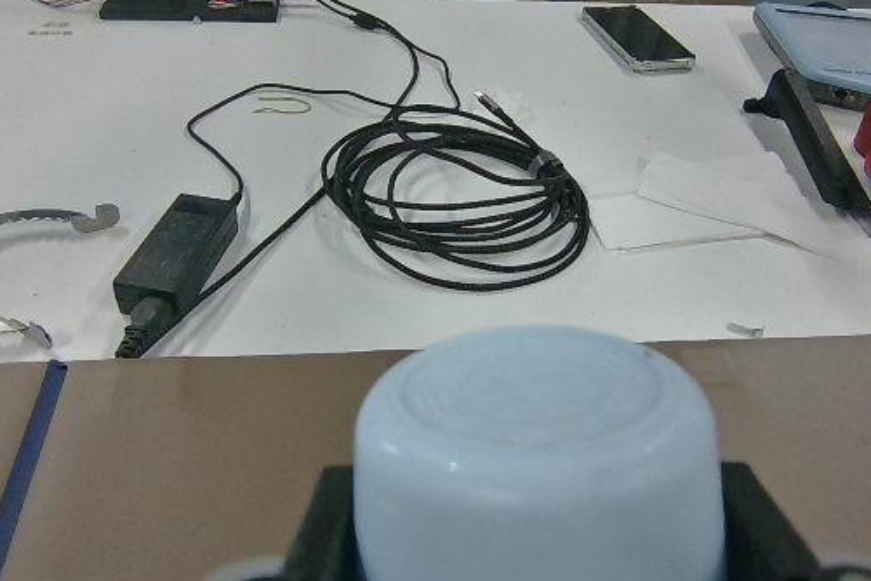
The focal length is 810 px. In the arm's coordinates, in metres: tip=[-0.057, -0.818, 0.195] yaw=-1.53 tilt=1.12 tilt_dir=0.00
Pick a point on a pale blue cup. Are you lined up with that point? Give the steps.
Pale blue cup: at (539, 463)
Going straight down, the gripper lands at: (532, 503)
Gap right in the image: about -0.005 m
Gap up in the image: about -0.025 m, ignoring height (the point only appears above the landing spot because of the viewpoint)
Image right, in the arm's axes = (cos(yaw), sin(yaw)) = (cos(-1.53), sin(-1.53)) = (0.041, -0.999)
Image up, in the arm's axes = (-sin(yaw), cos(yaw)) = (0.999, 0.041)
Move = gap right * image right + gap up * image up = -0.005 * (0.041, -0.999) + (-0.025) * (0.999, 0.041) = (-0.025, 0.004) m
Target = tip + move = (-0.057, -0.818) + (-0.025, 0.004) = (-0.082, -0.814) m
Length of the move = sqrt((-0.025)^2 + 0.004^2) = 0.025 m
Lined up (within 0.02 m)? 0.025 >= 0.02, so no
